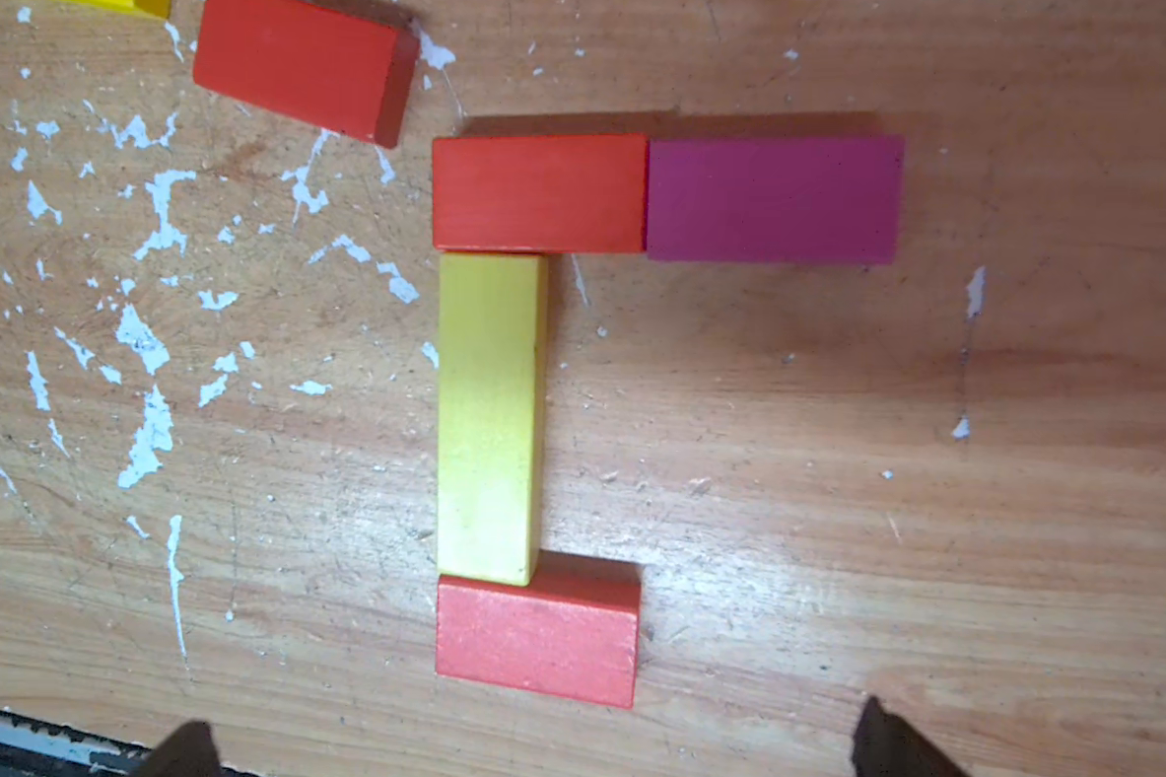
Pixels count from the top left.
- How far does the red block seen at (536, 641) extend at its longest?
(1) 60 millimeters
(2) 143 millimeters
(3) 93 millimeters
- 1
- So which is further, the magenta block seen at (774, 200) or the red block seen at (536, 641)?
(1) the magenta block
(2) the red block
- 2
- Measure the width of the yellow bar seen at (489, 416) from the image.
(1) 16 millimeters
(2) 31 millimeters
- 2
